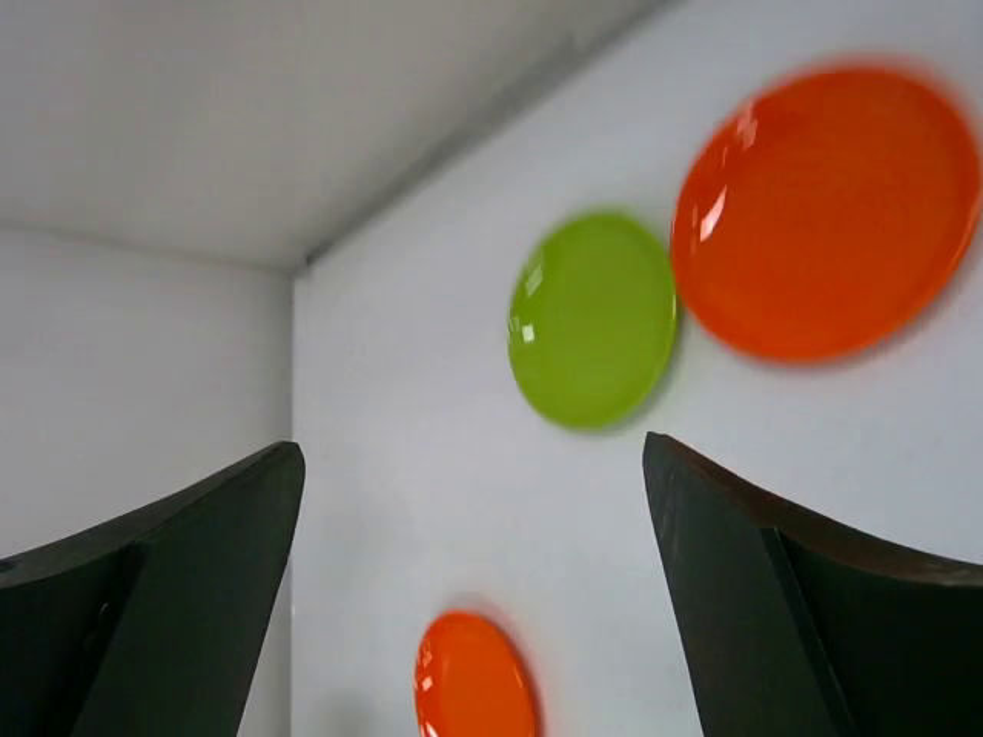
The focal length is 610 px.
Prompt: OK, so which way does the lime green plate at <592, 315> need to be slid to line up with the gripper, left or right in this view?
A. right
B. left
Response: B

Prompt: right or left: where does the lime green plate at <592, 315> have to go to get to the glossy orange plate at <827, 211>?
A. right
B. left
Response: A

